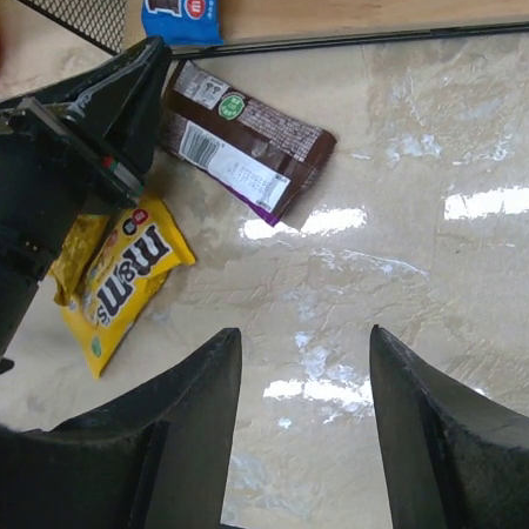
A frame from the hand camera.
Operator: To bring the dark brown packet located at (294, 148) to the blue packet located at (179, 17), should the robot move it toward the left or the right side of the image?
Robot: Left
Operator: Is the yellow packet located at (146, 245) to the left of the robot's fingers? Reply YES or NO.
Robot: YES
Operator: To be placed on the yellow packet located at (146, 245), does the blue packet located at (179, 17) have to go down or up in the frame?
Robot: Down
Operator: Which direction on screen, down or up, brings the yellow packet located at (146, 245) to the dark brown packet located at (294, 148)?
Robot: Up
